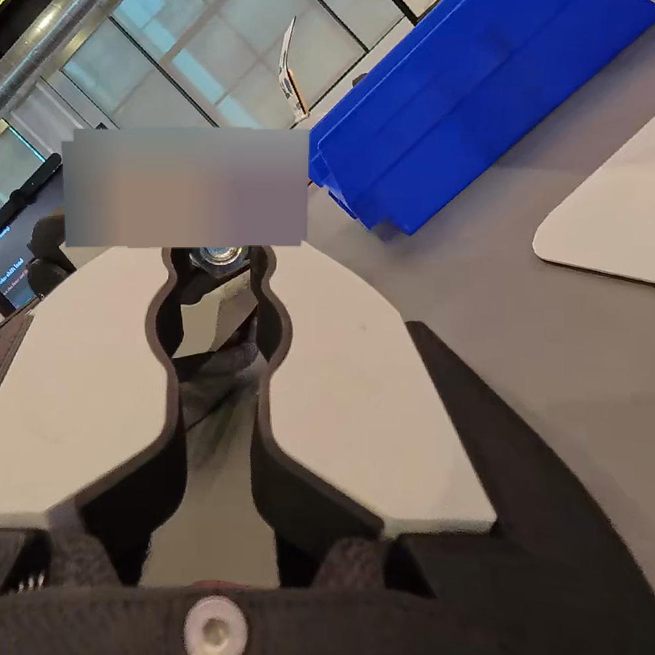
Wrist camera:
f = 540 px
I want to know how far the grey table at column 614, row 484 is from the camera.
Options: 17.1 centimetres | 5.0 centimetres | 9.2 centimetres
17.1 centimetres

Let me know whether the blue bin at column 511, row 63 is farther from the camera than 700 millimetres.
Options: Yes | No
No

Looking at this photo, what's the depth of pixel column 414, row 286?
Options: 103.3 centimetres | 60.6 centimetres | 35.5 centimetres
35.5 centimetres

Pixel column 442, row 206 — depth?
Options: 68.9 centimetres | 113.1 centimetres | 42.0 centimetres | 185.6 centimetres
42.0 centimetres

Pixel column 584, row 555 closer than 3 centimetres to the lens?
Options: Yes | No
No

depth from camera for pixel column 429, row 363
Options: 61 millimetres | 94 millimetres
94 millimetres

